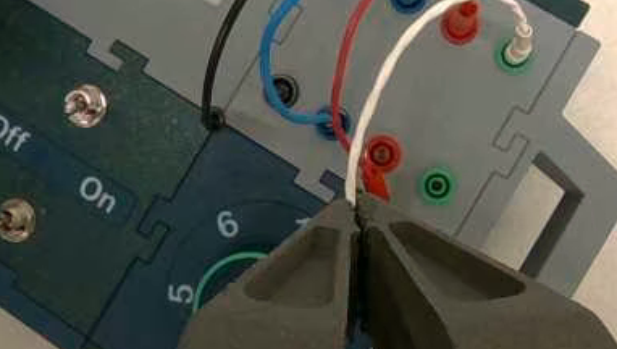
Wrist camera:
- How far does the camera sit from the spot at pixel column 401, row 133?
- 258 millimetres
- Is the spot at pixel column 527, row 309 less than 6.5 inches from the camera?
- yes
